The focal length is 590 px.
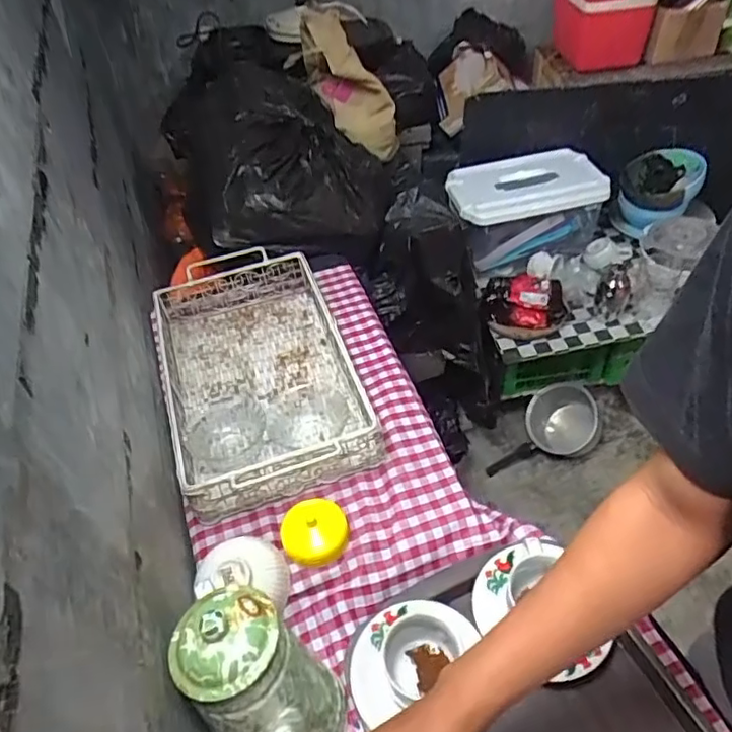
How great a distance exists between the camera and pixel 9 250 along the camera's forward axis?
1.493 feet

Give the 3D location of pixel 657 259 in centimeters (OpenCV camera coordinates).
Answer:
(72.0, -26.4, 146.5)

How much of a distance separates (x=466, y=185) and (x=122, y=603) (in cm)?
137.6

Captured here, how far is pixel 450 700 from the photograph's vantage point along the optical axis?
45.0 centimetres

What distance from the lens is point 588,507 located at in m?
1.603

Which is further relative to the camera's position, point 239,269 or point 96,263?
point 239,269

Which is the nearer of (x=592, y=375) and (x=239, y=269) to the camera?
(x=239, y=269)

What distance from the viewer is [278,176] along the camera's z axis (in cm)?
105.1

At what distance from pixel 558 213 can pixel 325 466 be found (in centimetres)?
109.2

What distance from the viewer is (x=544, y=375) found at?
65.10 inches

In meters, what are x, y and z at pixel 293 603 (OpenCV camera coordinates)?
(-0.086, 0.282, 0.704)

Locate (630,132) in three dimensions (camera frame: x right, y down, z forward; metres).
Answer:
(0.713, -0.631, 1.601)

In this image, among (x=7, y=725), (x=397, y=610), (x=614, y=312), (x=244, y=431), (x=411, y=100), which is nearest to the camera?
(x=7, y=725)

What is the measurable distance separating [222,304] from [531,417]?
40.19 inches

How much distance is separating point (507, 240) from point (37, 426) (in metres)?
1.341

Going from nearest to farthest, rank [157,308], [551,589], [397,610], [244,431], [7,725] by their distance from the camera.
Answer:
[7,725] → [551,589] → [397,610] → [244,431] → [157,308]

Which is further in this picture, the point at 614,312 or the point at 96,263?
the point at 614,312

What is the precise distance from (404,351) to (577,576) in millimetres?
943

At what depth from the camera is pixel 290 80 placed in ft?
4.148

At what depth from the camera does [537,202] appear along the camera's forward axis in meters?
1.544

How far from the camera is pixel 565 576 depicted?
1.459 feet

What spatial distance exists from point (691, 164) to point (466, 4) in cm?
82.8

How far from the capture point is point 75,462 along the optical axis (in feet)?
1.482
